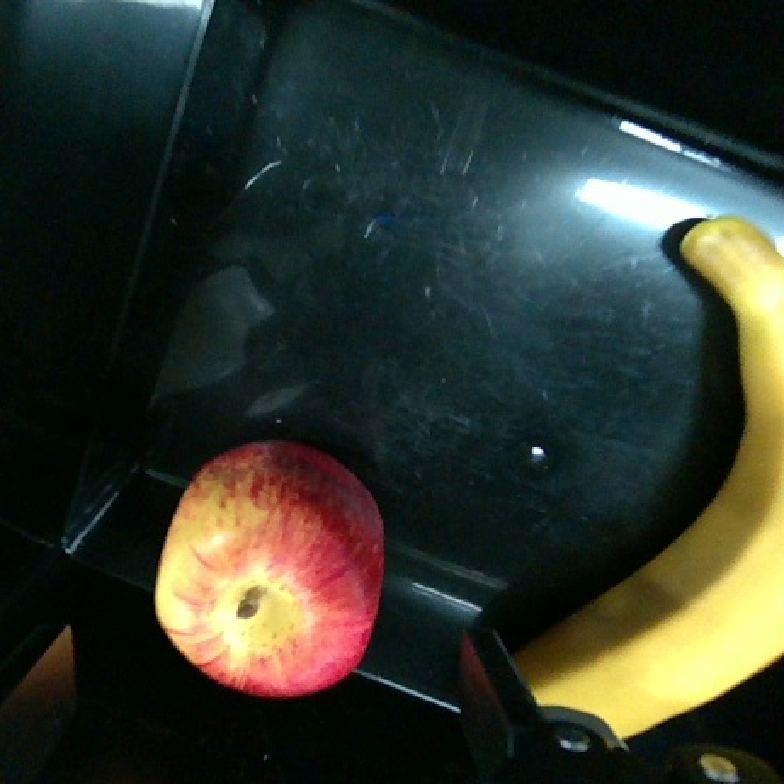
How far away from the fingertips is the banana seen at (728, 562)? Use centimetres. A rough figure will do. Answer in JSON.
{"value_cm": 14}
